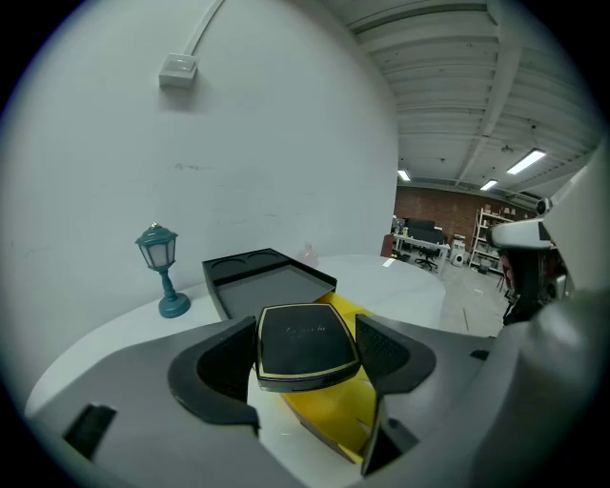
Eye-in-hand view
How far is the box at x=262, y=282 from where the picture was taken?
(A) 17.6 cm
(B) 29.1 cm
B
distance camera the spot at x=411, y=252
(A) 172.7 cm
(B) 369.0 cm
B
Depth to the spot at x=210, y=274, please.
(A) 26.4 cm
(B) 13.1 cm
A
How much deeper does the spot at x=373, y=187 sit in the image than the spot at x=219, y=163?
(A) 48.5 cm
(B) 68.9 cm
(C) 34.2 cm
B
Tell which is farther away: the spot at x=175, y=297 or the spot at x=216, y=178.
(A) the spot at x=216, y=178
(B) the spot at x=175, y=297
A
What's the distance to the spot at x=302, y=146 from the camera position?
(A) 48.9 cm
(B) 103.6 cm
A
